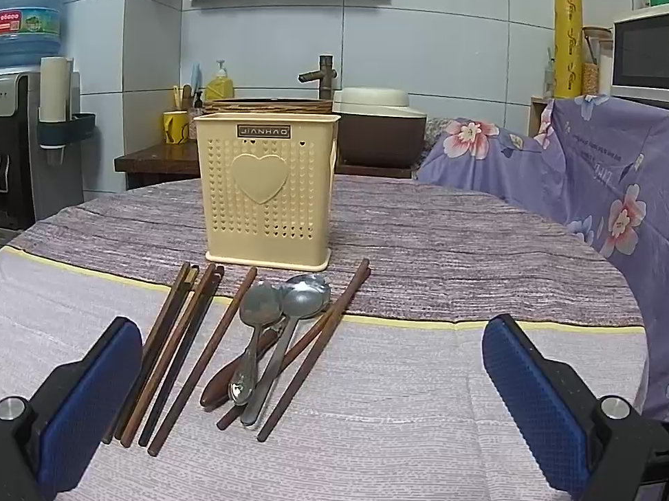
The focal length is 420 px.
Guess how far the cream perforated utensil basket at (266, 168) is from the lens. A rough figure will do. 41cm.
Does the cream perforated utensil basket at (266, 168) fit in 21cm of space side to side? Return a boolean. True
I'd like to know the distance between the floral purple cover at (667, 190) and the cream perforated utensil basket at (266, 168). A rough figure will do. 73cm.
